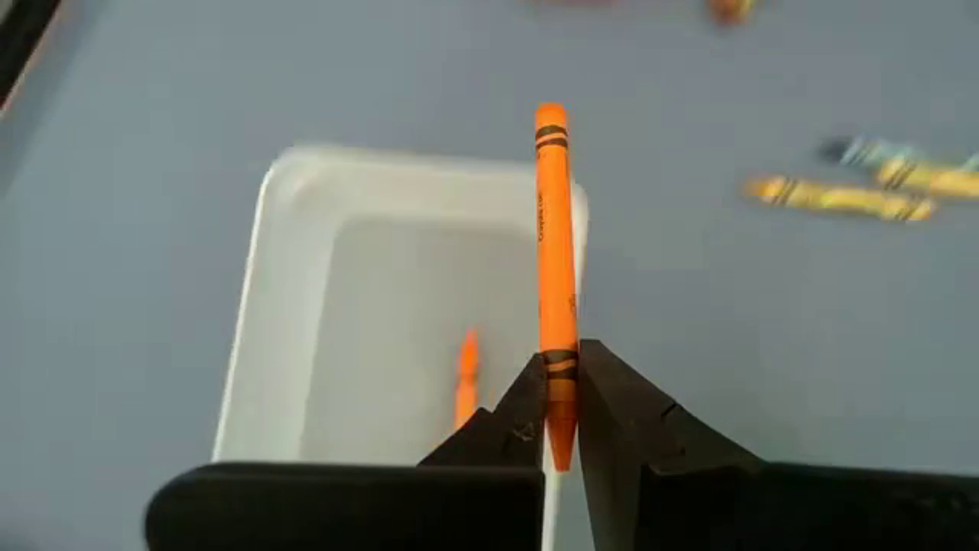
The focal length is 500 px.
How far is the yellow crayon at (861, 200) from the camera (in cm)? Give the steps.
Physical size ≈ 9.6 cm
Edge pixels: (747, 186), (933, 210)
Size in pixels = √((933 − 747)² + (210 − 186)²) = 188 px
Depth = focal length × physical size ÷ size in pixels = 500 × 9.6 ÷ 188 = 25.5 cm
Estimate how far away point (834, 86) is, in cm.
26.4
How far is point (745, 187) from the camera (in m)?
0.257
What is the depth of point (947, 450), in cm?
23.7
